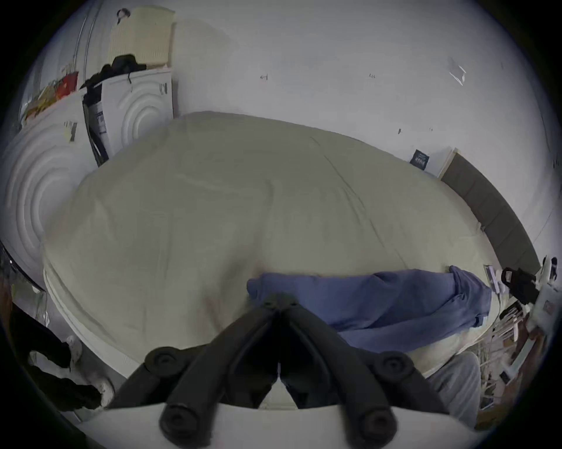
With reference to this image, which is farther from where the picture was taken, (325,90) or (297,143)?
(325,90)

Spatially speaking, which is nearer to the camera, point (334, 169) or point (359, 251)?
point (359, 251)

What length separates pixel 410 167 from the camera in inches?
34.17

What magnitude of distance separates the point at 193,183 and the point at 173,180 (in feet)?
0.188

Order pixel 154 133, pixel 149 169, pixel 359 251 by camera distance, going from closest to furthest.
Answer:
pixel 359 251 → pixel 149 169 → pixel 154 133

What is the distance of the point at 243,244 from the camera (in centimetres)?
25.1

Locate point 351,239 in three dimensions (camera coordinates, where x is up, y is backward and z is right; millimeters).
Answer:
(-27, -297, 134)

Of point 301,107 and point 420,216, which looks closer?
point 420,216

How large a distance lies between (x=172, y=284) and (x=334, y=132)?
1.157m

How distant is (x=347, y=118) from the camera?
888mm

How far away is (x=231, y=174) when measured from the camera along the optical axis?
0.368m

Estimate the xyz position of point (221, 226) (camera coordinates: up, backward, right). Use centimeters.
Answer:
(-0.2, -26.6, -10.0)

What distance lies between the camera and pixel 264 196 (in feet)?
1.085

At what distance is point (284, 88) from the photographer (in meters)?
0.796

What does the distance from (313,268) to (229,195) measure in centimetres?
21.0

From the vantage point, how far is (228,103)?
34.36 inches

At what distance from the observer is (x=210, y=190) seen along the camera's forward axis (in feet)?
1.048

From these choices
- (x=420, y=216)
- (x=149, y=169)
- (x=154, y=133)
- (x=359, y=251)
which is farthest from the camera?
(x=154, y=133)

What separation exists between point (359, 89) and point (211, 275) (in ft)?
3.958

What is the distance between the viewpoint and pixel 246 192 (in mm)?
333

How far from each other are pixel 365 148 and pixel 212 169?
2.803 ft

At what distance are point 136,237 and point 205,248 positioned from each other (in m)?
0.139

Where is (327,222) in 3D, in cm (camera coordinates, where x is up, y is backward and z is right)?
(0.5, -31.4, 8.8)
